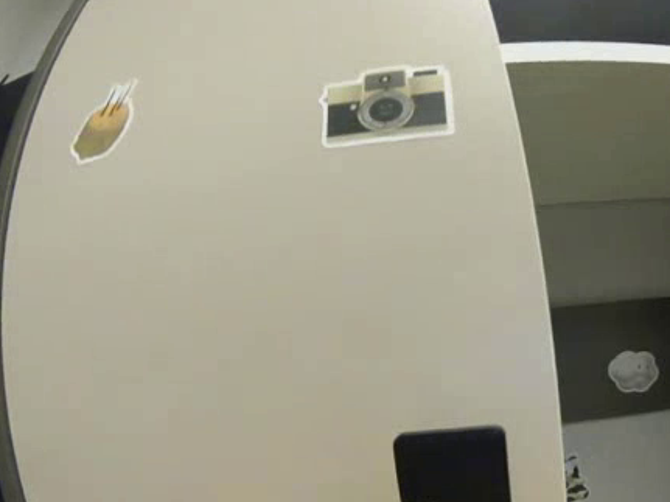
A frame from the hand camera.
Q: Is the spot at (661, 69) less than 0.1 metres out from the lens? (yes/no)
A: no
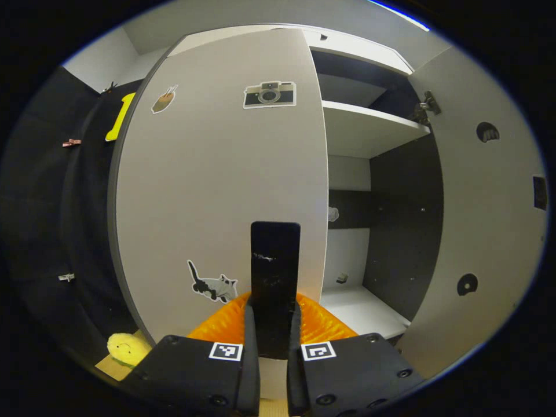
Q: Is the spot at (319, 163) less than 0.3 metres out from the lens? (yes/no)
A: yes
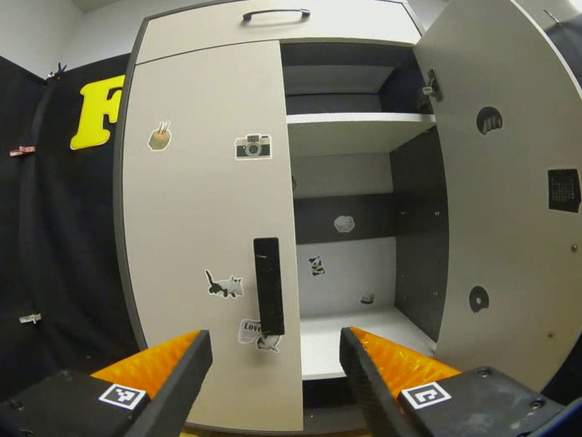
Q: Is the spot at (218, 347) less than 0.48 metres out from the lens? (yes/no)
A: yes
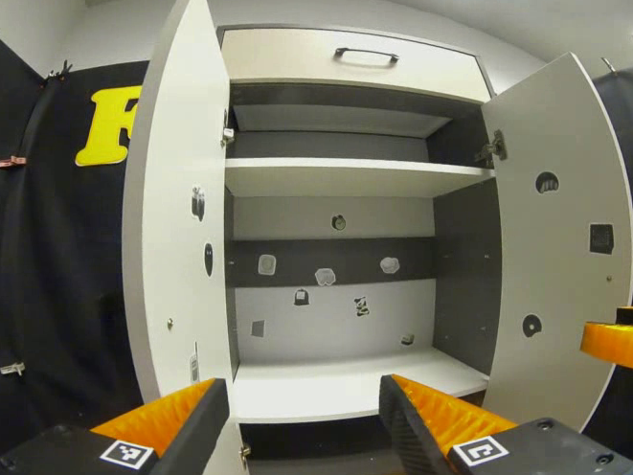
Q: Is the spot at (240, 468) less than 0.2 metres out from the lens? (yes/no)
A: no
